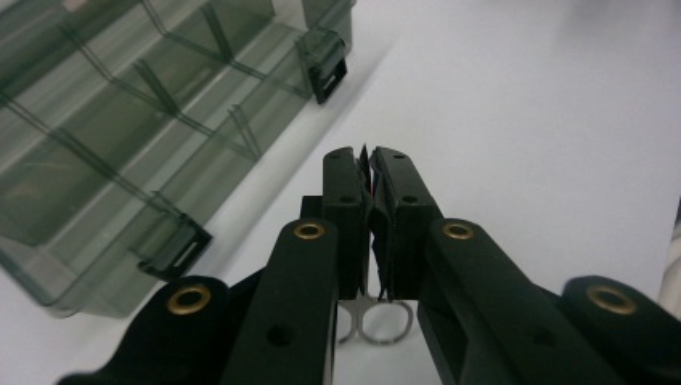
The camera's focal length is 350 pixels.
Is the camera closer to point [395, 71] than to point [357, 191]?
Nope
Give me the depth of point [466, 21]. Report lengths in millimetres. A rough figure will do. Digits only.
224
How far would I have to move to get from point [395, 71] to point [619, 98] in a straight line? Report lengths in millimetres. A rough figure will do. Digits only.
121
distance from camera to point [227, 167]? Report lengths in millimetres. A rough figure will do. Digits only.
163
What distance is point [619, 98] from the camera at? Report lengths in millimetres. A rough figure will do. Digits only.
186
Find the depth of point [567, 251]. Report lengths in millimetres. A rough figure will do. Digits only.
150
Please report the distance between the lens and point [240, 164]. Report lengths in millimetres. A rough figure will do. Digits only.
170
